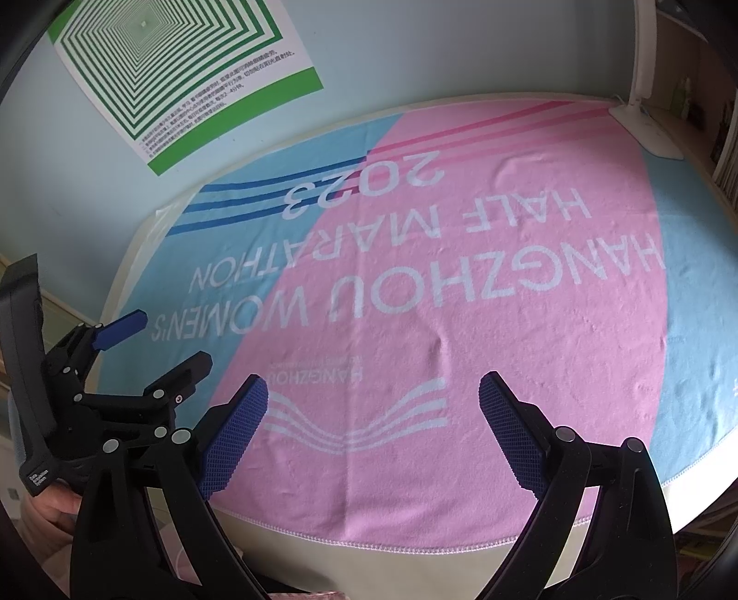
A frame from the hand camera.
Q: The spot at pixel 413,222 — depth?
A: 29.0 cm.
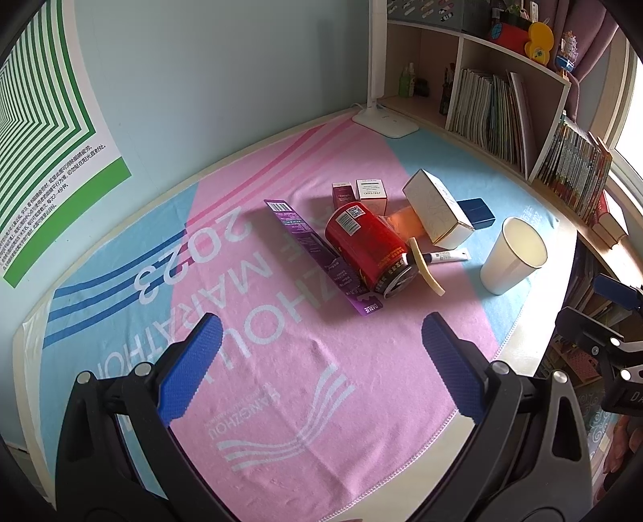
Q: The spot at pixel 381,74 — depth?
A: 47.8 cm.
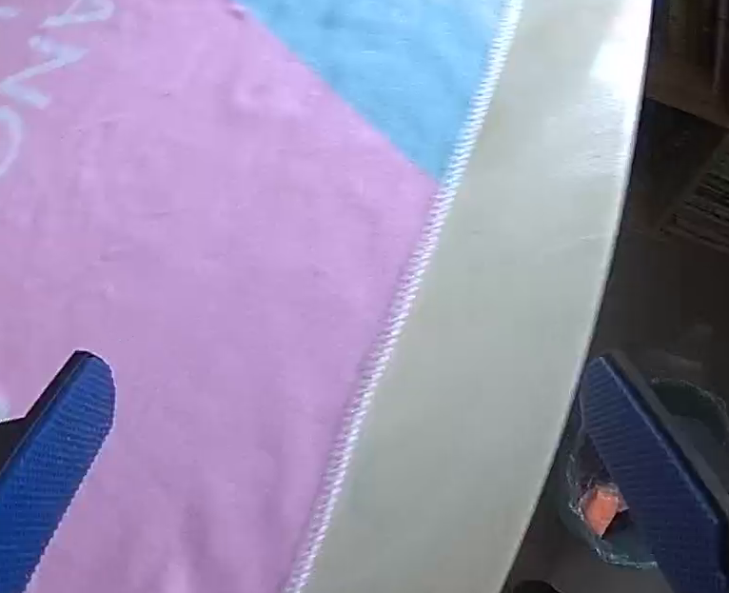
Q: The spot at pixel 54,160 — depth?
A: 24.5 cm.
